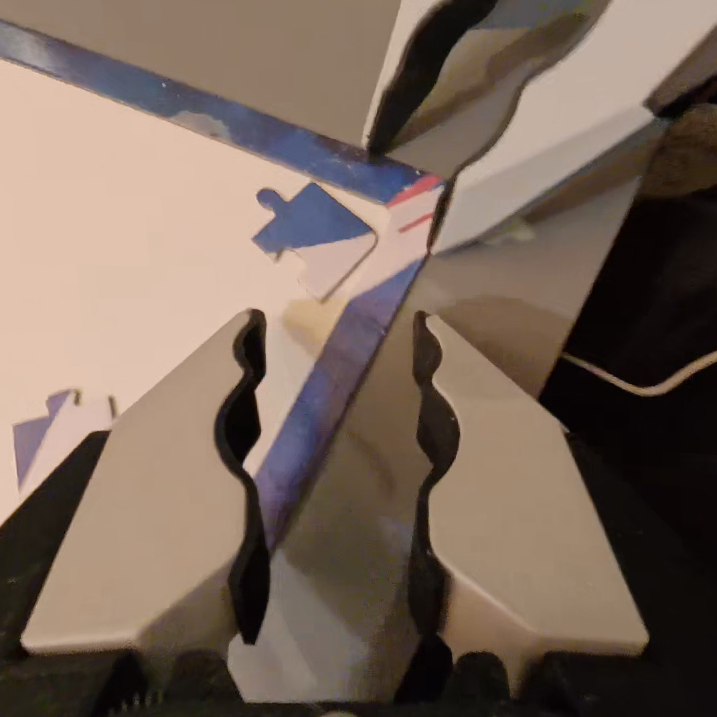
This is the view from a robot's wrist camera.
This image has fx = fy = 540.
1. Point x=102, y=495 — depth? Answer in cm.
about 8.0 centimetres
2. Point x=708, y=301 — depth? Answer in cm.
about 21.9 centimetres
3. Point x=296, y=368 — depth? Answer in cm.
about 15.7 centimetres
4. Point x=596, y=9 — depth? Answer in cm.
about 17.7 centimetres
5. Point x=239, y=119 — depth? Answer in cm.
about 18.5 centimetres
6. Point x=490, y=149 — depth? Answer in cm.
about 13.1 centimetres
